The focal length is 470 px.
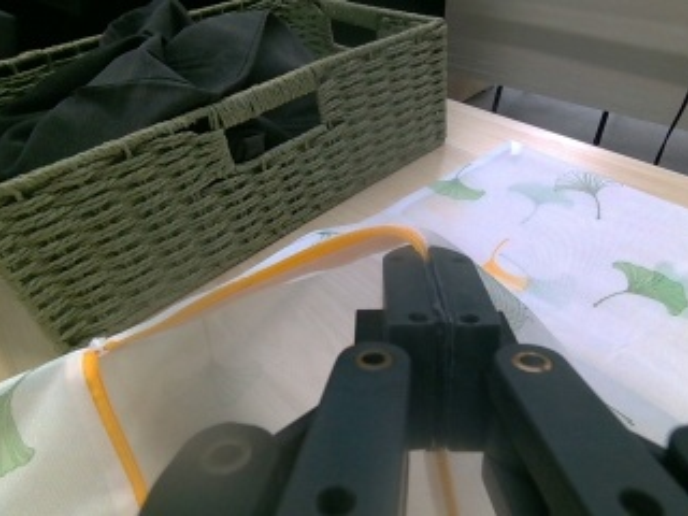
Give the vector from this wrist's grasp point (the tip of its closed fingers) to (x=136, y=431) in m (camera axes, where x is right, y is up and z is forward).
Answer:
(-0.124, -0.082, 0.136)

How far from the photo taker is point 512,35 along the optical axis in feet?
4.671

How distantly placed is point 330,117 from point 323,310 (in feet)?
0.535

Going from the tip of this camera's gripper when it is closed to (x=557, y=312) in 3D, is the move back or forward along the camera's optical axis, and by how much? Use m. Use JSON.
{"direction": "forward", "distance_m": 0.184}

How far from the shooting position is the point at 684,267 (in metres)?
0.309

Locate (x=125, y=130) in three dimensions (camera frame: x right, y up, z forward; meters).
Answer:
(-0.132, 0.078, 0.294)

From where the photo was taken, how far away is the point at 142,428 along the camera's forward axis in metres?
0.248

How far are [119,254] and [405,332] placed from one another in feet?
0.893

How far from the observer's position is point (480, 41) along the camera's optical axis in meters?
1.527

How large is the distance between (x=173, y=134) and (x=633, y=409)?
308 millimetres

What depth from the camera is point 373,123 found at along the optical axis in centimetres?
39.8

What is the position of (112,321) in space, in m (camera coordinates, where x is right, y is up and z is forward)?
(-0.151, -0.042, 0.320)

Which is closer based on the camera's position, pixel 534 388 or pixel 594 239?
pixel 534 388

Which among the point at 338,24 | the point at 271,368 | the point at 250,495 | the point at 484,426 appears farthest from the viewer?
the point at 338,24

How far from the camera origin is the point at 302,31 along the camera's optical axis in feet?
1.848

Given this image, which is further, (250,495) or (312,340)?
(312,340)

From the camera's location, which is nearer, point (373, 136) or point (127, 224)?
point (127, 224)

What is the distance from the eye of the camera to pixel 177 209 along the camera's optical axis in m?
0.316

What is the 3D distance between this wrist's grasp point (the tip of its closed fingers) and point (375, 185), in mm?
329

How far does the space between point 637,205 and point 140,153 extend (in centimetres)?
37.0

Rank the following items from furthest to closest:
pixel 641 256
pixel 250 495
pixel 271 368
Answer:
1. pixel 641 256
2. pixel 271 368
3. pixel 250 495

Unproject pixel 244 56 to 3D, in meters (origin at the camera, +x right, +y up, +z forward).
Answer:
(-0.070, 0.141, 0.334)

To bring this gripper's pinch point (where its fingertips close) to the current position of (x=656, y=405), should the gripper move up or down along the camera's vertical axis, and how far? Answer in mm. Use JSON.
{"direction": "down", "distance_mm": 73}

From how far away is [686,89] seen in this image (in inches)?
43.81

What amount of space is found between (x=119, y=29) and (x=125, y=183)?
18.1 cm

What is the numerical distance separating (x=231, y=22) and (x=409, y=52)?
0.474ft

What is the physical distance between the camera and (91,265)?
0.296 metres
